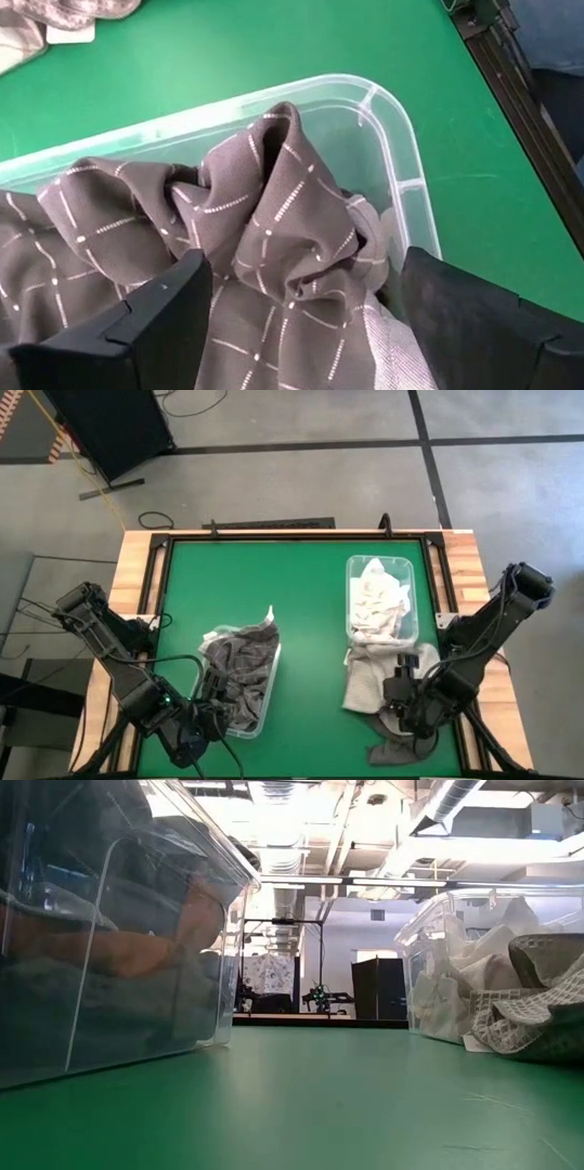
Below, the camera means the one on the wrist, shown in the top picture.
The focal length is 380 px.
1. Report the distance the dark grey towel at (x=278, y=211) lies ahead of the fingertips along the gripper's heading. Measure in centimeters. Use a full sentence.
Measured along the approach axis, the fingertips are short of the dark grey towel at (x=278, y=211) by 4.9 cm.
